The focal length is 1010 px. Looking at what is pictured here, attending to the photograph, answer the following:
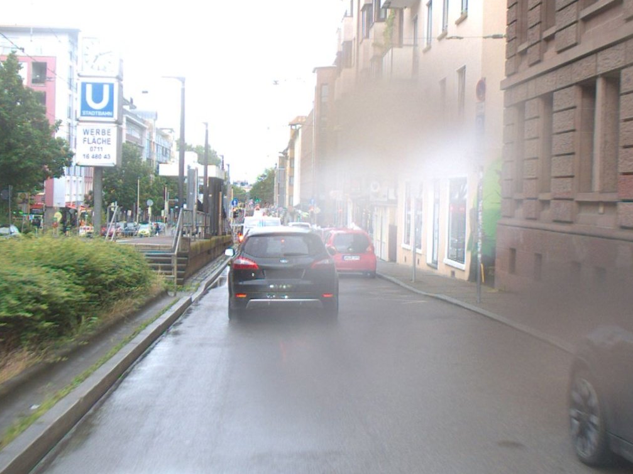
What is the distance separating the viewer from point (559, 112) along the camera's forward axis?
20.0m

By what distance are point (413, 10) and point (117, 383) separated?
32.4 meters

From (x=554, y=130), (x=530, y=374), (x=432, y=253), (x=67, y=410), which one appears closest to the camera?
(x=67, y=410)

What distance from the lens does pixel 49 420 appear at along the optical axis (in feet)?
23.6

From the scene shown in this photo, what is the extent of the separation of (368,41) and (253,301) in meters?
39.4

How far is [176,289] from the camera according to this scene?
19872mm

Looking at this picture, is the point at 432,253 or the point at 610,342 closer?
the point at 610,342

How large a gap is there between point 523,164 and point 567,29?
4.51 m

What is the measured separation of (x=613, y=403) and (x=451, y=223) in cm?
2541

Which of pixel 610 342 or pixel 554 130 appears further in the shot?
pixel 554 130

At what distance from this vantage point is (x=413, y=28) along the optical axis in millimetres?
40113

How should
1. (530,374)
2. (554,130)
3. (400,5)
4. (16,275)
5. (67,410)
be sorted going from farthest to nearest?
(400,5)
(554,130)
(530,374)
(16,275)
(67,410)

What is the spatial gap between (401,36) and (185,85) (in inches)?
856

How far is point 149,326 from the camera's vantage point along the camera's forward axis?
44.8ft

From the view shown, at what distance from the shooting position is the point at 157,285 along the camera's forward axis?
61.5 feet

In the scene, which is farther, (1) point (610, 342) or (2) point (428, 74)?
(2) point (428, 74)

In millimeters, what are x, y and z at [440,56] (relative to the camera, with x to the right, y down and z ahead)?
(4105, -5709, 33529)

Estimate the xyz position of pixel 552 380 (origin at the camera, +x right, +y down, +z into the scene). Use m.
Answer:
(2.38, 1.38, 10.32)

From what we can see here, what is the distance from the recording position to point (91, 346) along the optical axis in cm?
1120

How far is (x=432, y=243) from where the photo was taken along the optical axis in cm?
3508

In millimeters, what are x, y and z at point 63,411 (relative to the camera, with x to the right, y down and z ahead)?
(-1887, 1241, 7560)

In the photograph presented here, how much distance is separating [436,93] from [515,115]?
11209 millimetres

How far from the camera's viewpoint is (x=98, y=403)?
8.64m
